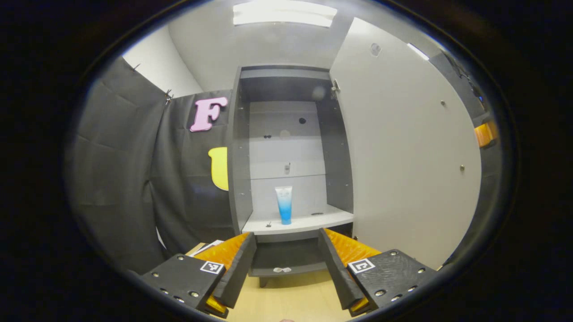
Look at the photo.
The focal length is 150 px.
Checking: how far is the spot at <187, 250> from my camera right now?
1. 2.241 metres 2. 0.753 metres 3. 1.299 metres 4. 3.864 metres
Answer: 2
How far back from the spot at <269, 264> is the cabinet near <287, 81> along the optical axis?
1. 0.368 metres 2. 0.196 metres 3. 0.104 metres 4. 0.055 metres
Answer: 3
If you measured from the camera, would the spot at <178, 228> or the spot at <184, 98> be closer?
1. the spot at <184, 98> 2. the spot at <178, 228>
Answer: 2
Which would the camera see as farther away: the spot at <304, 218> or the spot at <261, 188>?
1. the spot at <261, 188> 2. the spot at <304, 218>
Answer: 1
How far off is the spot at <331, 239> from whoever took this picture?
1. 0.054 metres 2. 0.026 metres 3. 0.232 metres 4. 0.112 metres
Answer: 4
